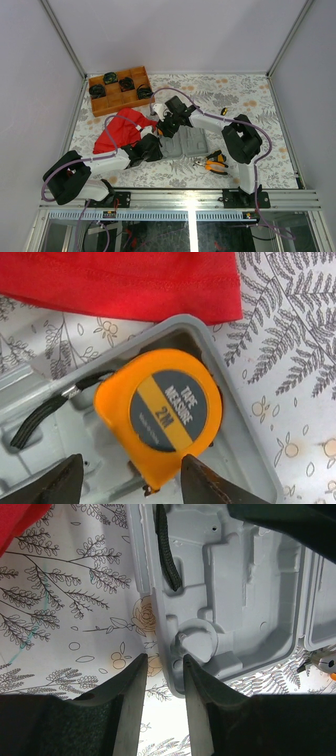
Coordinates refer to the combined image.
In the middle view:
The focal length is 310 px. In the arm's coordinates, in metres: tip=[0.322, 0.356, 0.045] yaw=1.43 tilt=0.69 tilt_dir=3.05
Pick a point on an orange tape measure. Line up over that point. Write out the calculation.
Orange tape measure: at (164, 412)
Where the gripper would land: (131, 460)
Error right in the image ≈ 0.016 m
Error up in the image ≈ 0.022 m
Image right, in the arm's axes = (cos(yaw), sin(yaw)) = (cos(1.43), sin(1.43)) = (0.140, 0.990)
Image up, in the arm's axes = (-sin(yaw), cos(yaw)) = (-0.990, 0.140)
Move = error right × image right + error up × image up = 0.016 × (0.140, 0.990) + 0.022 × (-0.990, 0.140) = (-0.020, 0.019) m
New position = tip + move = (0.322, 0.356) + (-0.020, 0.019) = (0.302, 0.375) m
Distance to move = √((-0.020)² + 0.019²) = 0.028 m
Lined up to begin with (within 0.02 m)? 0.028 ≥ 0.02, so no
